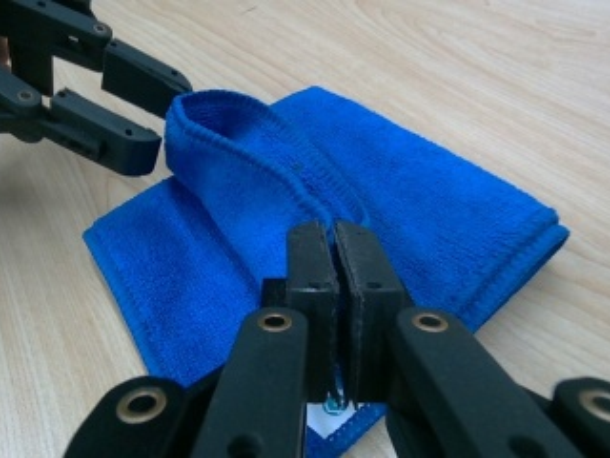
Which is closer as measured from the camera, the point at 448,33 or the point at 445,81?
the point at 445,81

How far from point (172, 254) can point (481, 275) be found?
0.122 m

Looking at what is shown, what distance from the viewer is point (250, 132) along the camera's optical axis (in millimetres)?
180

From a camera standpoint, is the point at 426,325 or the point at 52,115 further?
the point at 52,115

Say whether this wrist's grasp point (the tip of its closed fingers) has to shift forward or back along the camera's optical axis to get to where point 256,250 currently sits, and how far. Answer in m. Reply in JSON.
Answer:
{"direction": "forward", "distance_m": 0.039}

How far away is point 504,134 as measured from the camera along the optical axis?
21.6 centimetres

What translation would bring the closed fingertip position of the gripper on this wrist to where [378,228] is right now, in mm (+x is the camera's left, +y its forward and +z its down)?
(-23, 50, -7)

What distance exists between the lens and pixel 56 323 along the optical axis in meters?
0.178

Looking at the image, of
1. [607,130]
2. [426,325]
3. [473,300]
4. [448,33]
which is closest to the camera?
[426,325]

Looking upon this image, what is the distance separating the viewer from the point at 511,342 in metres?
0.149

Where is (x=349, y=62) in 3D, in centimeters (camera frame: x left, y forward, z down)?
(-3.0, 27.7, -11.1)

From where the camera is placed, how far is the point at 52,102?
14.9cm

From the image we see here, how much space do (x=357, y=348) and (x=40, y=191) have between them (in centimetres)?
23.4

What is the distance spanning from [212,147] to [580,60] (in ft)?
0.748

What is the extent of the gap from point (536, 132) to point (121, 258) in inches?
8.28

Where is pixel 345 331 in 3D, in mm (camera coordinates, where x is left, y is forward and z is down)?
(-8, 78, 19)

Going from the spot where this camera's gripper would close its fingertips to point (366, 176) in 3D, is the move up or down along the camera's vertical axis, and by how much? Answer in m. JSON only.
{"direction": "up", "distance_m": 0.029}

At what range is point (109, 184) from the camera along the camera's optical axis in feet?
0.760

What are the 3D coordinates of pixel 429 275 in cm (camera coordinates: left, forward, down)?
(-4.1, 13.9, 1.6)

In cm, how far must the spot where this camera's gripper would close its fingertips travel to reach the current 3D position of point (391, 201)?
6.6

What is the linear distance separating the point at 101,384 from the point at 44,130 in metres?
0.100

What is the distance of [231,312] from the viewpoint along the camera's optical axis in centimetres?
16.1

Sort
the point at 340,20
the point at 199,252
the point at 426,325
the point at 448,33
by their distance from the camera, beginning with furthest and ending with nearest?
1. the point at 340,20
2. the point at 448,33
3. the point at 199,252
4. the point at 426,325

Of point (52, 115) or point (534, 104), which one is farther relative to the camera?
point (534, 104)

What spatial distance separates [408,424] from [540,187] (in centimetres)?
16.4

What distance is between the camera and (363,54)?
28.2cm

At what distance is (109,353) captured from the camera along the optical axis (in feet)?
0.544
